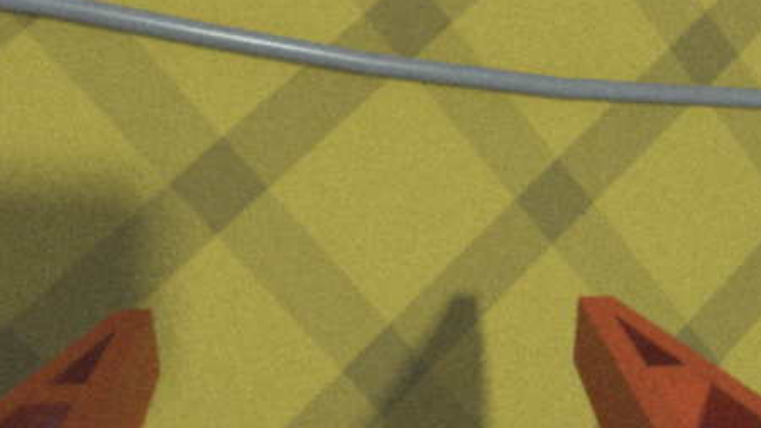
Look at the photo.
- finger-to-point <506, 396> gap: 50mm.
